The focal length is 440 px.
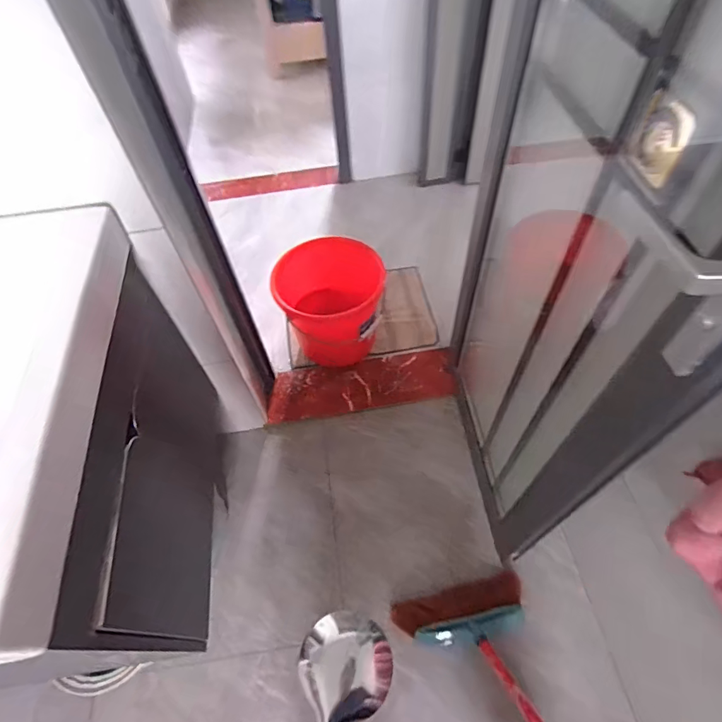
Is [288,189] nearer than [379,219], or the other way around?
[379,219]

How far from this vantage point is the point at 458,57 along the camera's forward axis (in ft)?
5.24

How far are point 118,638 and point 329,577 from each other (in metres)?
0.64

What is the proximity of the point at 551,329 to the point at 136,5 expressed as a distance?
8.004ft

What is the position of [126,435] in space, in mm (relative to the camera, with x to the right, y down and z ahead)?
(-354, 112, 667)

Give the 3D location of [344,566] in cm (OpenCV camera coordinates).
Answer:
(-4.3, 53.1, 114.0)

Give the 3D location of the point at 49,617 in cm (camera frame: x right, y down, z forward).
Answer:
(-31.1, 25.6, 44.0)

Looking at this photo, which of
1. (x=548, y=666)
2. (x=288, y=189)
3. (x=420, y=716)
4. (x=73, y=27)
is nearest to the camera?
(x=73, y=27)

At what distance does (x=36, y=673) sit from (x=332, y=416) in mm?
869

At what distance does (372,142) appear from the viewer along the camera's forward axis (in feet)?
6.27

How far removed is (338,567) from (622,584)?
659 mm

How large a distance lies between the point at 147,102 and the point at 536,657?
4.685 ft

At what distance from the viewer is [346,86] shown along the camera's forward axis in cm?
170.2

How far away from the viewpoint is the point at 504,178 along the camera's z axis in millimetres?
821

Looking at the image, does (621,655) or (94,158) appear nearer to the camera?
(621,655)

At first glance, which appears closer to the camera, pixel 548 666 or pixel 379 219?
pixel 548 666

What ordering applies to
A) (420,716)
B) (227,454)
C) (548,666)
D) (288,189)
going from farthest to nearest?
(288,189), (227,454), (548,666), (420,716)

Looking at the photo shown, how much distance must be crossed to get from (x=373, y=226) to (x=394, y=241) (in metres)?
0.13

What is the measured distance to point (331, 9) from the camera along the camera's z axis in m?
1.50

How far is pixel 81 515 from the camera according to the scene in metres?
0.51

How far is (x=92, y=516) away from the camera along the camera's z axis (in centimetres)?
53.6

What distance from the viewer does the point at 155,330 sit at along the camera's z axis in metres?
0.82

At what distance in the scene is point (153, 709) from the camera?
3.202 feet
